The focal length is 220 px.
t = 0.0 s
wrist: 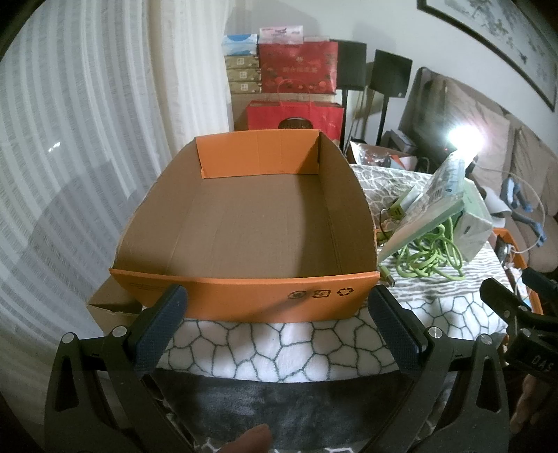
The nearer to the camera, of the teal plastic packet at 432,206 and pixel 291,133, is the teal plastic packet at 432,206.
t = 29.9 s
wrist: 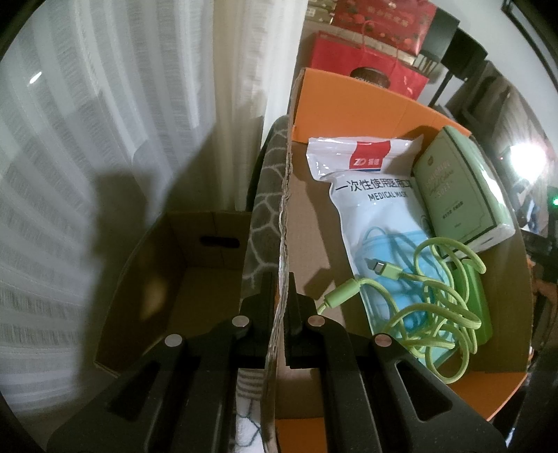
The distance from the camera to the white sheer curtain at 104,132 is 16.6 cm.
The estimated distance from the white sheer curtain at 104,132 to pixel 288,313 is 25.9 cm.
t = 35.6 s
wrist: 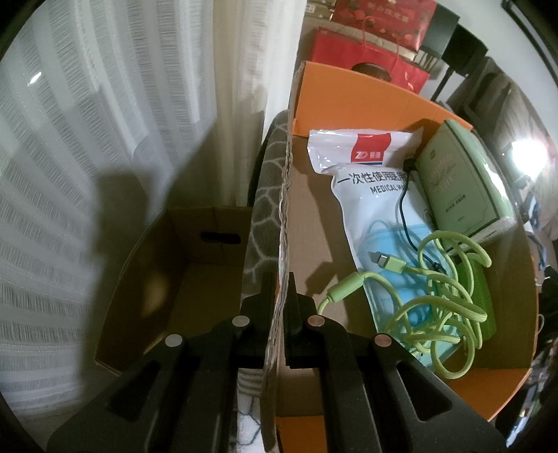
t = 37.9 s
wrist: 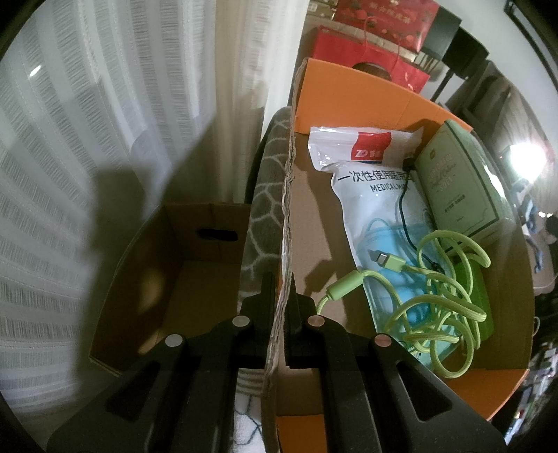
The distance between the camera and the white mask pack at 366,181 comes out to 18.8 cm.
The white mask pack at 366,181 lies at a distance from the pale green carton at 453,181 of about 9.6 cm.
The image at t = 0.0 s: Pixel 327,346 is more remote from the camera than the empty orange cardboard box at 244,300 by 2.8 cm.
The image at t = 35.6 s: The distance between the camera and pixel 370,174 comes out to 19.3 cm.
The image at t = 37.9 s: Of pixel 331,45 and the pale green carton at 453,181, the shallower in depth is the pale green carton at 453,181.
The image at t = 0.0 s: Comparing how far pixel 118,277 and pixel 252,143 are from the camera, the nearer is pixel 118,277.
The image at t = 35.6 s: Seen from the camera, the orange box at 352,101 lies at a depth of 18.9 cm.
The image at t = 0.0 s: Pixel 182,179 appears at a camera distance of 32.9 cm.
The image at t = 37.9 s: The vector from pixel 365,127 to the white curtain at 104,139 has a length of 28.9 cm.
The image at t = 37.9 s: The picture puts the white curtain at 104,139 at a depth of 15.8 cm.
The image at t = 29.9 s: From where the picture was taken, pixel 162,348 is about 6.4 cm away.
